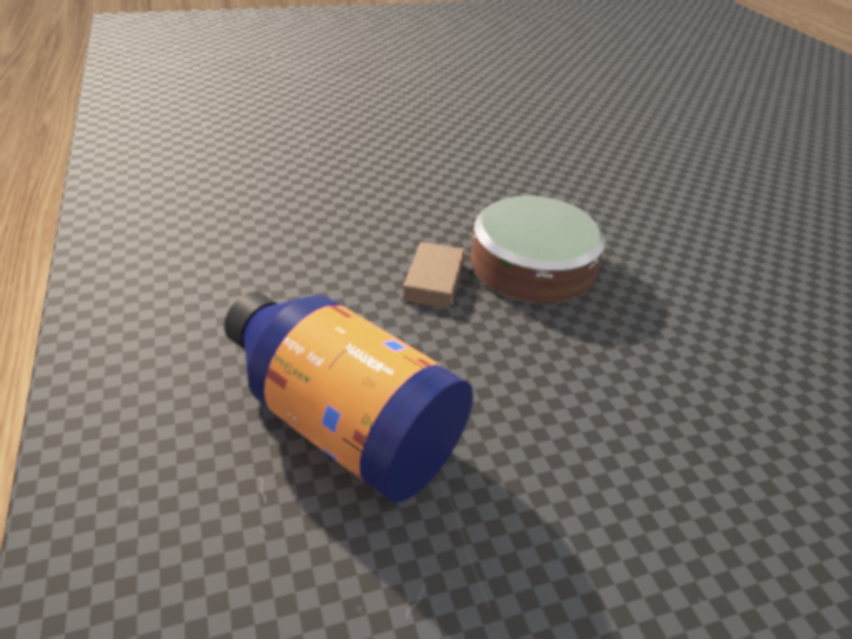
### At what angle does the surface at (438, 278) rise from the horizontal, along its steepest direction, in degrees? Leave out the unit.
0

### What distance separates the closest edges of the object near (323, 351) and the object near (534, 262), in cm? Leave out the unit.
10.9

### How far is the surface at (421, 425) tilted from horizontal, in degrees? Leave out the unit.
89

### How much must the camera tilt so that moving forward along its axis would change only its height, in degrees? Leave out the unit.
49

